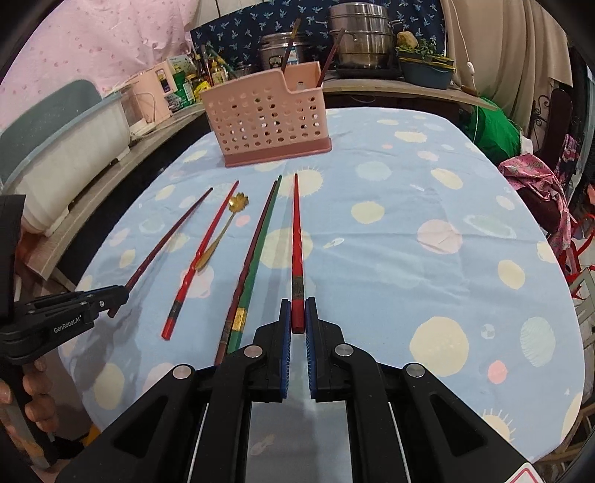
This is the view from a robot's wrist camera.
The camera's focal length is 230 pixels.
Question: What is the Euclidean distance between the point at (232, 301) and the point at (151, 103)?
(A) 37.2 centimetres
(B) 24.4 centimetres
(C) 86.7 centimetres
(D) 56.8 centimetres
Answer: C

Question: How distant is the point at (387, 279) from the point at (346, 144)?
(A) 38.4 centimetres
(B) 26.0 centimetres
Answer: B

Question: What's the camera's distance to the point at (119, 373)?
(A) 15.1 centimetres
(B) 30.9 centimetres
Answer: A

Question: i need the depth for the point at (151, 103)
(A) 40.3 centimetres
(B) 59.1 centimetres
Answer: B

